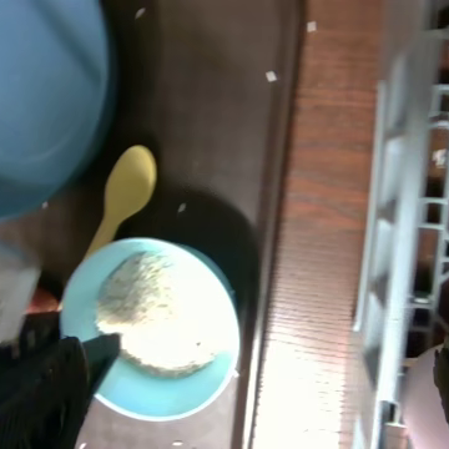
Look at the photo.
> With the gripper camera fixed, should the light blue cup seen at (151, 398) be shifted right or left to centre it horizontally?
A. left
B. right
B
> Estimate from the photo: is the pale yellow spoon seen at (131, 178) within 11 cm of the gripper's fingertips in a straight line?
A. Yes
B. No
B
> Down or up — which way should the gripper shift in the frame to retreat from the light blue cup seen at (151, 398)?
A. down
B. up
B
